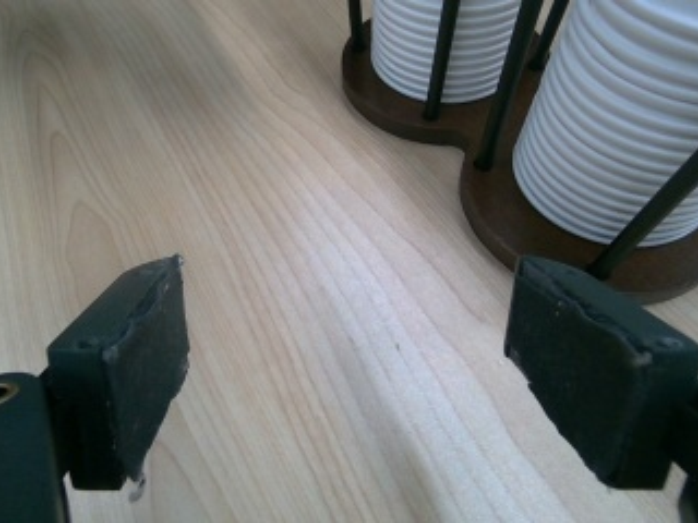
The camera depth at the stacks at column 633, row 140 is 152mm.
From where the picture was taken, pixel column 1, row 262 is about 206mm away.
Pixel column 555, row 264 is at a depth of 94mm.
